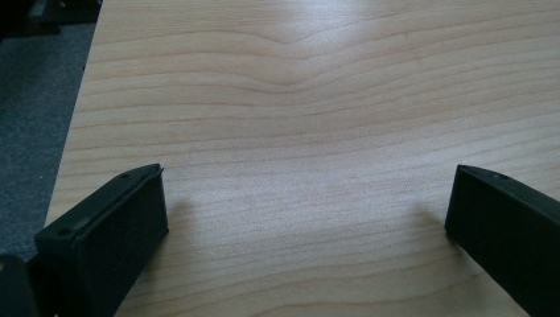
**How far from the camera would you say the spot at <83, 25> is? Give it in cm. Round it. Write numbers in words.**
One hundred fifteen centimetres

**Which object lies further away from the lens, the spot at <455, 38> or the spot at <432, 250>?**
The spot at <455, 38>

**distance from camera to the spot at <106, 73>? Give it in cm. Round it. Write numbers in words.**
Thirteen centimetres

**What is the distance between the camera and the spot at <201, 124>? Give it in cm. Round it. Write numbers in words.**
Twelve centimetres

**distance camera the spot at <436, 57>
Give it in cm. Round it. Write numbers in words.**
Thirteen centimetres

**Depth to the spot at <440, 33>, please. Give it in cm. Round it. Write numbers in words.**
Fourteen centimetres

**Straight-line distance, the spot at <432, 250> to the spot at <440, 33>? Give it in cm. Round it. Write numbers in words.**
Eleven centimetres

